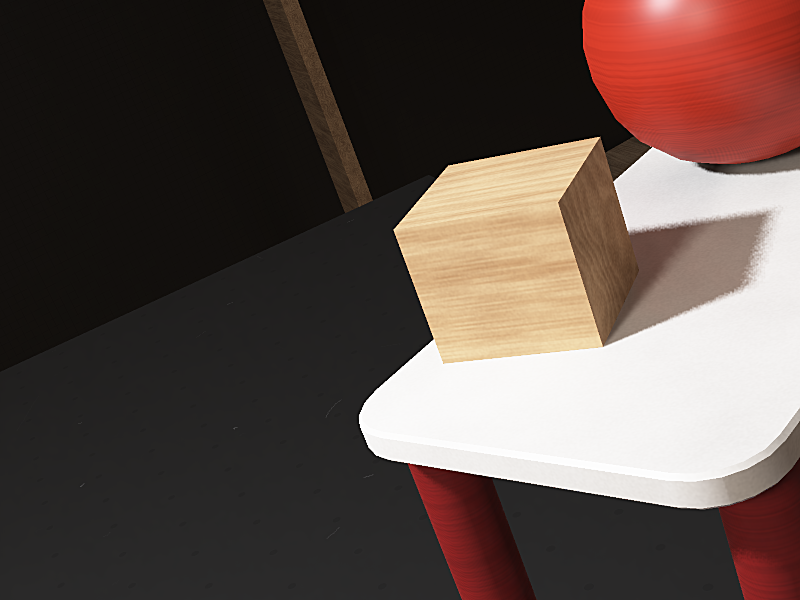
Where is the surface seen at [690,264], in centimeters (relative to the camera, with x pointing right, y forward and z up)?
(7.0, 29.9, 0.9)

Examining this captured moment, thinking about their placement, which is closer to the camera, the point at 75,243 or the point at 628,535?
the point at 628,535

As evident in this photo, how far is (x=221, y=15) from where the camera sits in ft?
9.84

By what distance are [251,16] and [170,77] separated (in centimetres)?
25.6

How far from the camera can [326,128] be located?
2.81 meters

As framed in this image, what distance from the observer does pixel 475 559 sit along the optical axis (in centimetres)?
30.1

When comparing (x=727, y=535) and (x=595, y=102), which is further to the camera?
(x=595, y=102)

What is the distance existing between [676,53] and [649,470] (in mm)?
123

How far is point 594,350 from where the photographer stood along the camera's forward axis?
277mm

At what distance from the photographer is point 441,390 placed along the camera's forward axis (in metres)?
0.28

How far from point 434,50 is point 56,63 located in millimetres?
1005

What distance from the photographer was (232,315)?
3.462 ft

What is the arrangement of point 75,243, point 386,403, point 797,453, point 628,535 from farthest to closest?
point 75,243, point 628,535, point 386,403, point 797,453

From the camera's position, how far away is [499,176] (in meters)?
0.29

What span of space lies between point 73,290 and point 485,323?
2.77m

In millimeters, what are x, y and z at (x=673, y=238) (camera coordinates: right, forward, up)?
(69, 315, 16)

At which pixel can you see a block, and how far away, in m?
(520, 253), 0.273 m

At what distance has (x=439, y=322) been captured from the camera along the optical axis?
290 millimetres
